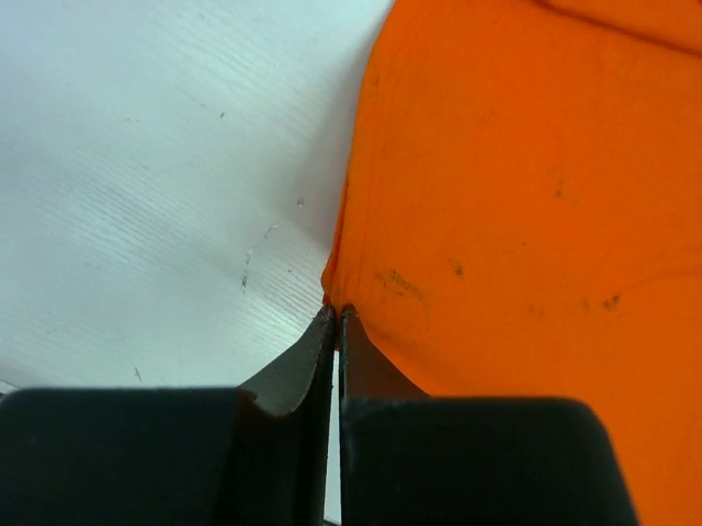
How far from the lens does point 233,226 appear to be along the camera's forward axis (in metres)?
0.239

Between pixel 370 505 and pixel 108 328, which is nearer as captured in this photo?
pixel 370 505

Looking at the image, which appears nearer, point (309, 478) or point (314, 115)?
point (309, 478)

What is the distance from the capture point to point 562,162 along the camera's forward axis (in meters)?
0.257

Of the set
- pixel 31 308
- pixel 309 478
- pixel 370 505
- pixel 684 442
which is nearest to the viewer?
pixel 370 505

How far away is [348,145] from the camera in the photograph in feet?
0.804

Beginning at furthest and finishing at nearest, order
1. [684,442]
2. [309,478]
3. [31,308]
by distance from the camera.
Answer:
[684,442], [31,308], [309,478]

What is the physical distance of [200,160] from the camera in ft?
0.749

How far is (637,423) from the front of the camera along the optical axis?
320 millimetres

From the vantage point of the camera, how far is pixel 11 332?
0.224m

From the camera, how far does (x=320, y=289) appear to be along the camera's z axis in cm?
25.9

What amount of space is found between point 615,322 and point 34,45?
14.75 inches

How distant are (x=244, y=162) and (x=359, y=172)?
0.211 ft

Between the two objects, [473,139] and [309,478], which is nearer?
[309,478]

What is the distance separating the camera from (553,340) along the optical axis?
29.1 cm

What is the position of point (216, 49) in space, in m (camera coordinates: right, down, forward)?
(-0.073, -0.112, 0.219)

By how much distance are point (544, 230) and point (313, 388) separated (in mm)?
226

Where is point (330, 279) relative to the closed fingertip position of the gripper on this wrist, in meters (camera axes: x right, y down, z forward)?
(-0.008, -0.016, 0.109)

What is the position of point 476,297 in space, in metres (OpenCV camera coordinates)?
(0.076, 0.020, 0.273)

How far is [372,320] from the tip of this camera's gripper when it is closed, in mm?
113

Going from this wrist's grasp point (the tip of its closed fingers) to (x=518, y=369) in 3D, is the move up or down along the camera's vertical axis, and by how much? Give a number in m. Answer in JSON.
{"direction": "down", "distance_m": 0.047}

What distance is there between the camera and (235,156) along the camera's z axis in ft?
0.761

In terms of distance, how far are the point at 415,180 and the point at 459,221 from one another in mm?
37

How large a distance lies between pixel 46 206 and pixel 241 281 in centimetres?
10.5

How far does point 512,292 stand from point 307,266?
133 millimetres

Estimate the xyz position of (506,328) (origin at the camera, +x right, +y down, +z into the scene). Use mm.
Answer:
(98, 41, 283)

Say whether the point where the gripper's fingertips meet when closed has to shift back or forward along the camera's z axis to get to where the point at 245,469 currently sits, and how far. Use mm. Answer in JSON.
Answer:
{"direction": "back", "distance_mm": 108}
